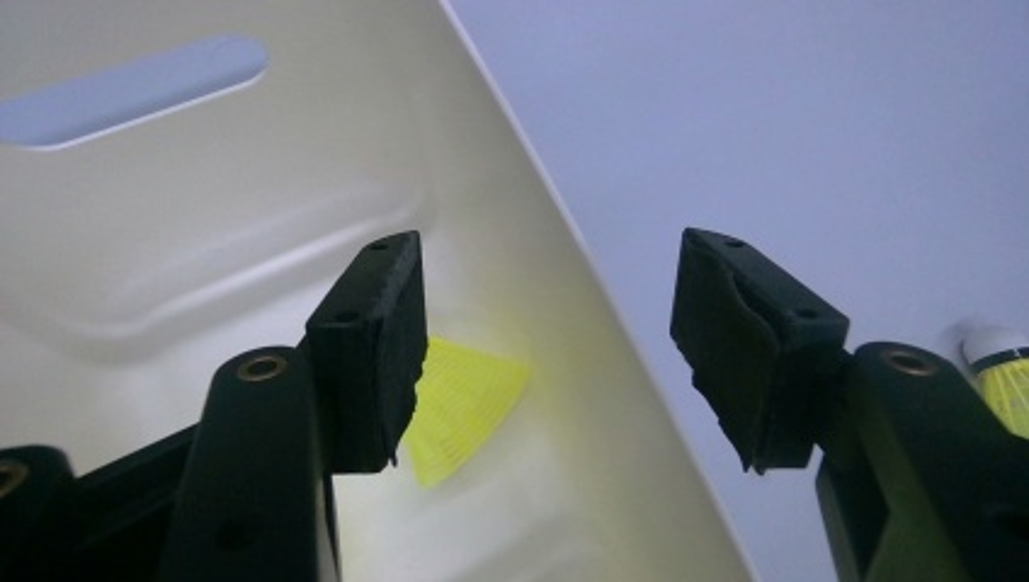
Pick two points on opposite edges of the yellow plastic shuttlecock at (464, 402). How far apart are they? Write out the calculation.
Actual size ~ 6.0 cm
Edges: (442, 478), (480, 353)
Size in pixels = sqrt((480 - 442)**2 + (478 - 353)**2) = 131 px
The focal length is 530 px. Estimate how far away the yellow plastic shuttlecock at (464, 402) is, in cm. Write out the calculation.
Distance = focal length * actual size / size in pixels = 530 * 6.0 / 131 = 24.3 cm
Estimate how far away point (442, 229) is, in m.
0.27
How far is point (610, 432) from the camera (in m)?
0.26
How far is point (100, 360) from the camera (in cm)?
23.3
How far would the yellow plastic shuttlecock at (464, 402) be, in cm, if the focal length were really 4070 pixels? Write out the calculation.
Distance = focal length * actual size / size in pixels = 4070 * 6.0 / 131 = 186.4 cm
